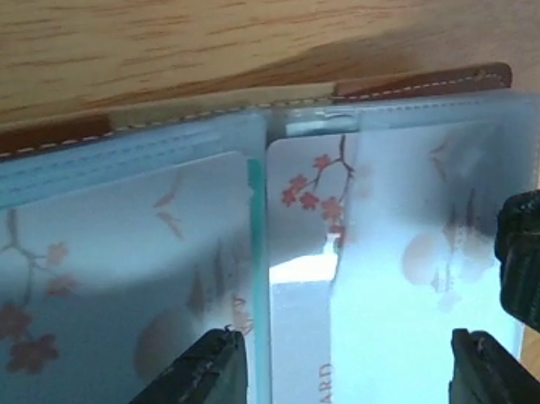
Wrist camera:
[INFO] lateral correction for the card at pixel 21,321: left
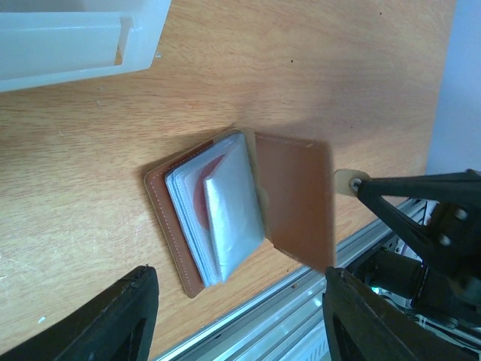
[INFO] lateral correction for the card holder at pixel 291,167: right
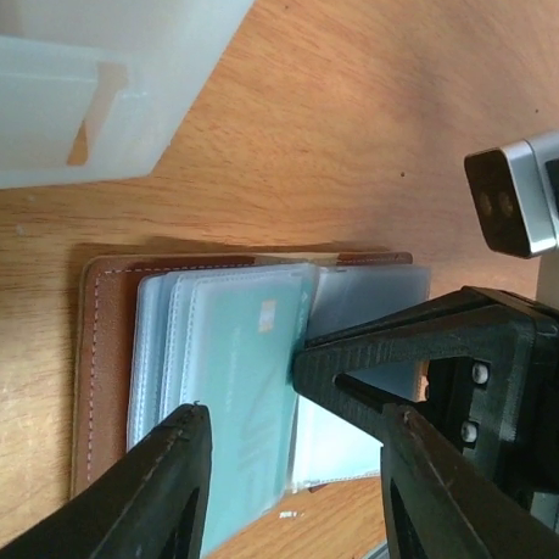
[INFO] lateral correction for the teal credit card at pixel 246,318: left
